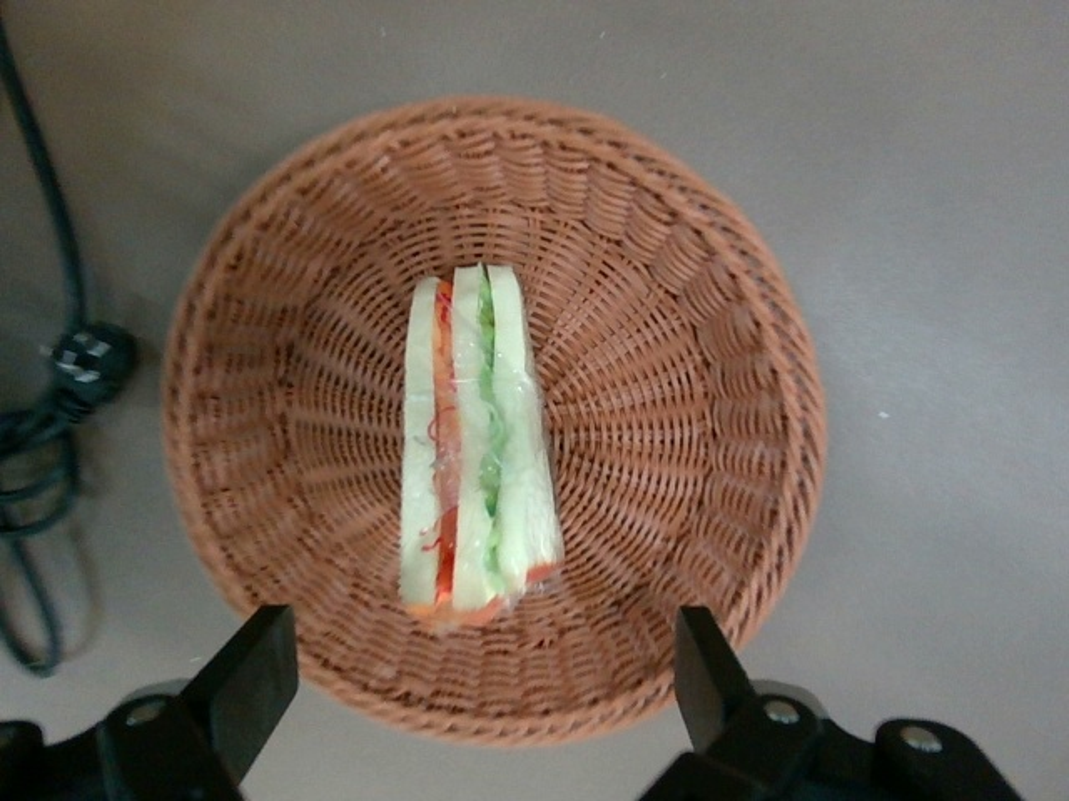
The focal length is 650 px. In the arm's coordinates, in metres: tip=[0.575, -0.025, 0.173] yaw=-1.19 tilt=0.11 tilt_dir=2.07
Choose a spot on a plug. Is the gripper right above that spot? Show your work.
Plug: pixel (75, 359)
Going straight down, the gripper lands at: (524, 524)
Offset right in the image ~ -0.235 m
Offset up in the image ~ 0.051 m
Image right, in the arm's axes = (cos(yaw), sin(yaw)) = (cos(-1.19), sin(-1.19)) = (0.372, -0.928)
Image up, in the arm's axes = (-sin(yaw), cos(yaw)) = (0.928, 0.372)
Move = offset right * image right + offset up * image up = -0.235 * (0.372, -0.928) + 0.051 * (0.928, 0.372) = (-0.040, 0.237) m
Goal = tip + move = (0.575, -0.025) + (-0.040, 0.237) = (0.535, 0.212) m
Length of the move = sqrt((-0.040)**2 + 0.237**2) = 0.240 m
Lined up (within 0.02 m)? 0.240 >= 0.02, so no
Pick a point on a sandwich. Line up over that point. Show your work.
Sandwich: pixel (473, 451)
Going straight down, the gripper lands at: (524, 524)
Offset right in the image ~ -0.021 m
Offset up in the image ~ 0.022 m
Image right, in the arm's axes = (cos(yaw), sin(yaw)) = (cos(-1.19), sin(-1.19)) = (0.372, -0.928)
Image up, in the arm's axes = (-sin(yaw), cos(yaw)) = (0.928, 0.372)
Move = offset right * image right + offset up * image up = -0.021 * (0.372, -0.928) + 0.022 * (0.928, 0.372) = (0.013, 0.028) m
Goal = tip + move = (0.575, -0.025) + (0.013, 0.028) = (0.588, 0.003) m
Length of the move = sqrt(0.013**2 + 0.028**2) = 0.031 m
Lined up before the move (within 0.02 m)? 0.031 >= 0.02, so no
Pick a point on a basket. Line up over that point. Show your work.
Basket: pixel (702, 401)
Going straight down, the gripper lands at: (524, 524)
Offset right in the image ~ 0.074 m
Offset up in the image ~ 0.029 m
Image right, in the arm's axes = (cos(yaw), sin(yaw)) = (cos(-1.19), sin(-1.19)) = (0.372, -0.928)
Image up, in the arm's axes = (-sin(yaw), cos(yaw)) = (0.928, 0.372)
Move = offset right * image right + offset up * image up = 0.074 * (0.372, -0.928) + 0.029 * (0.928, 0.372) = (0.054, -0.058) m
Goal = tip + move = (0.575, -0.025) + (0.054, -0.058) = (0.629, -0.083) m
Length of the move = sqrt(0.054**2 + (-0.058)**2) = 0.079 m
Lined up before the move (within 0.02 m)? 0.079 >= 0.02, so no
